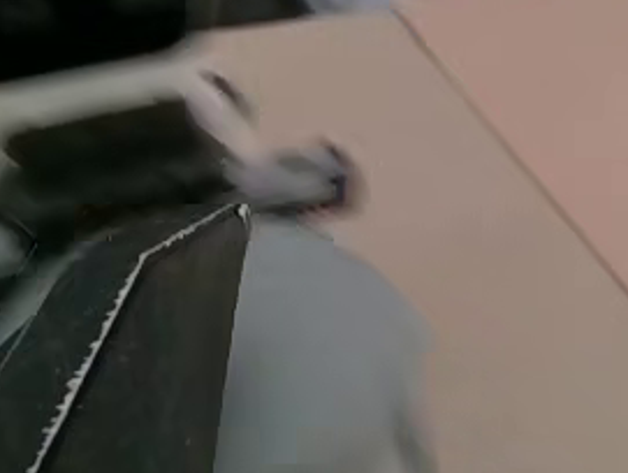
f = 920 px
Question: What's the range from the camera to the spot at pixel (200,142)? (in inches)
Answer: 7.0 in.

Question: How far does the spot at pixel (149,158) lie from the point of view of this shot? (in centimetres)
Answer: 17.3 cm.

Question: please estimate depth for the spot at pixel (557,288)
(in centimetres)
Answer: 43.0 cm.

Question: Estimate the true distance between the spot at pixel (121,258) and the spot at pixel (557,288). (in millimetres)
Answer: 375 mm.

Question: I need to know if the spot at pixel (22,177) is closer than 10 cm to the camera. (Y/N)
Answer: N.

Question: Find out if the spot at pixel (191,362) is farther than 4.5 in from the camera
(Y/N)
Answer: N.

